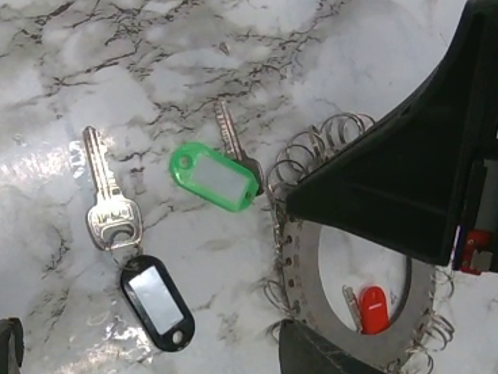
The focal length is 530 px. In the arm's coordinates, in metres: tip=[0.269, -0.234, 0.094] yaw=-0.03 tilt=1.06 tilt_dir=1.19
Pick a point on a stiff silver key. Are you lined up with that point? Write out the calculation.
Stiff silver key: pixel (115, 222)
Going straight down, the gripper lands at: (53, 327)
Offset right in the image ≈ 0.026 m
Offset up in the image ≈ 0.045 m
Image right, in the arm's axes = (cos(yaw), sin(yaw)) = (cos(-0.03), sin(-0.03)) = (1.000, -0.030)
Image up, in the arm's axes = (-sin(yaw), cos(yaw)) = (0.030, 1.000)
Move = offset right × image right + offset up × image up = 0.026 × (1.000, -0.030) + 0.045 × (0.030, 1.000) = (0.027, 0.044) m
New position = tip + move = (0.269, -0.234) + (0.027, 0.044) = (0.296, -0.190) m
Length of the move = √(0.027² + 0.044²) = 0.052 m
Lined up (within 0.02 m)? 0.052 ≥ 0.02, so no
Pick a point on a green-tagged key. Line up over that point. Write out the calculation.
Green-tagged key: pixel (202, 171)
Going straight down, the gripper lands at: (53, 327)
Offset right in the image ≈ 0.069 m
Offset up in the image ≈ 0.073 m
Image right, in the arm's axes = (cos(yaw), sin(yaw)) = (cos(-0.03), sin(-0.03)) = (1.000, -0.030)
Image up, in the arm's axes = (-sin(yaw), cos(yaw)) = (0.030, 1.000)
Move = offset right × image right + offset up × image up = 0.069 × (1.000, -0.030) + 0.073 × (0.030, 1.000) = (0.071, 0.071) m
New position = tip + move = (0.269, -0.234) + (0.071, 0.071) = (0.340, -0.163) m
Length of the move = √(0.071² + 0.071²) = 0.100 m
Already lined up (within 0.02 m)? 0.100 ≥ 0.02, so no
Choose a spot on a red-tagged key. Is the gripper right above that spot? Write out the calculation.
Red-tagged key: pixel (374, 300)
Going straight down, the gripper lands at: (53, 327)
Offset right in the image ≈ 0.195 m
Offset up in the image ≈ 0.014 m
Image right, in the arm's axes = (cos(yaw), sin(yaw)) = (cos(-0.03), sin(-0.03)) = (1.000, -0.030)
Image up, in the arm's axes = (-sin(yaw), cos(yaw)) = (0.030, 1.000)
Move = offset right × image right + offset up × image up = 0.195 × (1.000, -0.030) + 0.014 × (0.030, 1.000) = (0.195, 0.008) m
New position = tip + move = (0.269, -0.234) + (0.195, 0.008) = (0.464, -0.226) m
Length of the move = √(0.195² + 0.008²) = 0.195 m
Lined up (within 0.02 m)? 0.195 ≥ 0.02, so no
